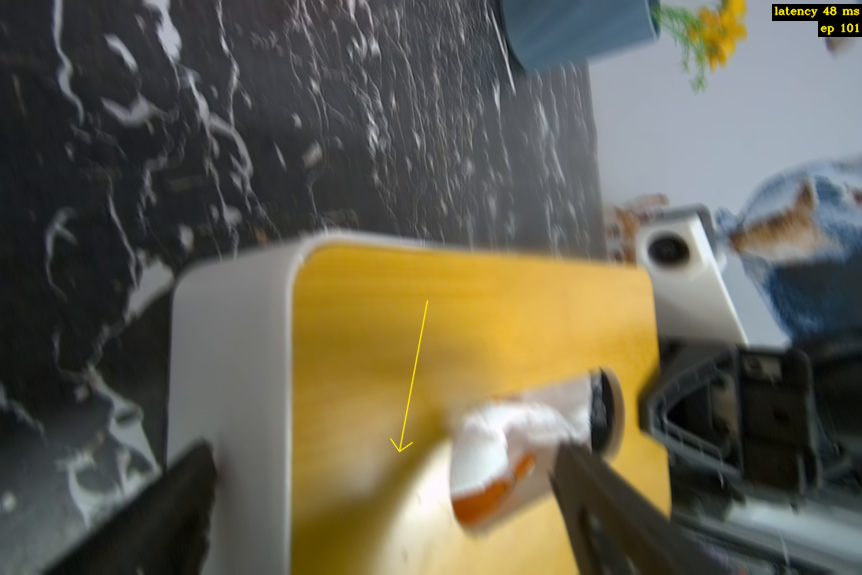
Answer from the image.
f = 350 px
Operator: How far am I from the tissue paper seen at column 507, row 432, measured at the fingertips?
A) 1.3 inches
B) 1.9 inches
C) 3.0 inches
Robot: B
